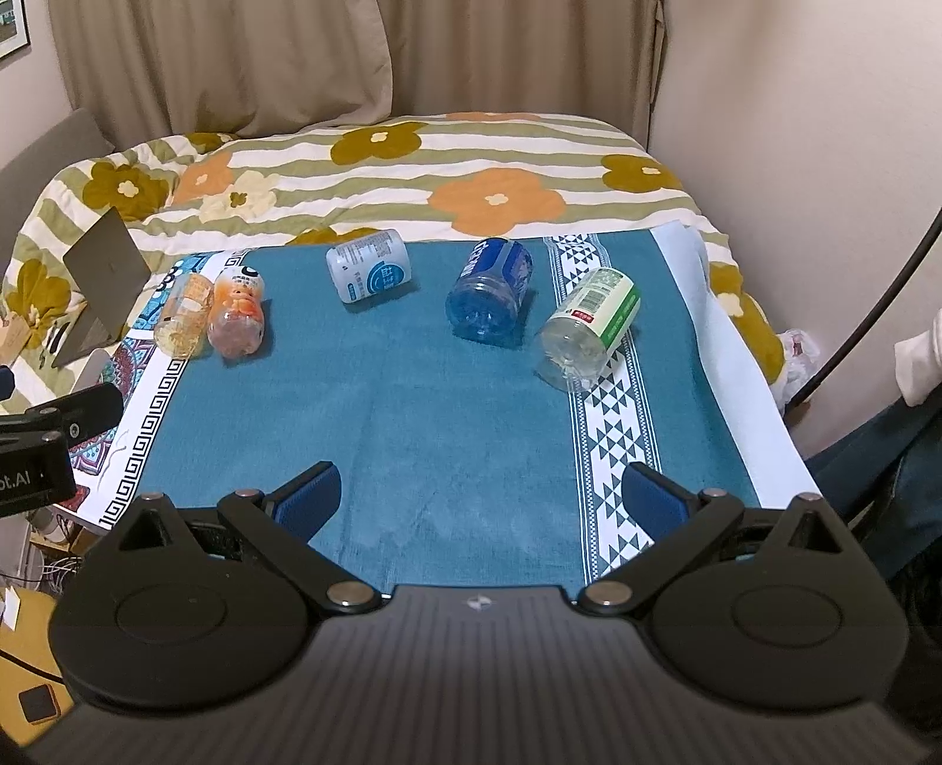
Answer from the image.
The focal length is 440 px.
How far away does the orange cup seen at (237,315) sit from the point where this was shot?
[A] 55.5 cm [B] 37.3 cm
[B]
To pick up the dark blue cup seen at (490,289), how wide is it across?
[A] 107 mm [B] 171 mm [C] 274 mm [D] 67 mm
[D]
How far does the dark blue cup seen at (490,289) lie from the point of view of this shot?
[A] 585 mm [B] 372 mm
[B]
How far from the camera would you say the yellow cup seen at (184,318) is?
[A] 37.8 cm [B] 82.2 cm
[A]
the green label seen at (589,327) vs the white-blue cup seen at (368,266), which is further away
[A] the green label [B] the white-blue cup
[B]
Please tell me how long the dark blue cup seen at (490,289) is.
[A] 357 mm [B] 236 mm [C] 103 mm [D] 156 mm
[C]
